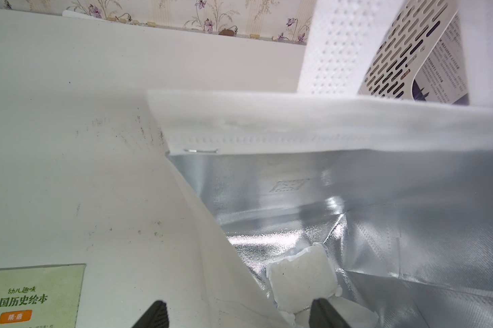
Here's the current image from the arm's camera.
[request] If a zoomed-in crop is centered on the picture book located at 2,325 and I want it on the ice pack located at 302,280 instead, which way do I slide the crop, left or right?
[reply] right
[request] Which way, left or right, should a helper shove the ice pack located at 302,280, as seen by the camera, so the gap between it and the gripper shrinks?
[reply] left
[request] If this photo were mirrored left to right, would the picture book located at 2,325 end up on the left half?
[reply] no
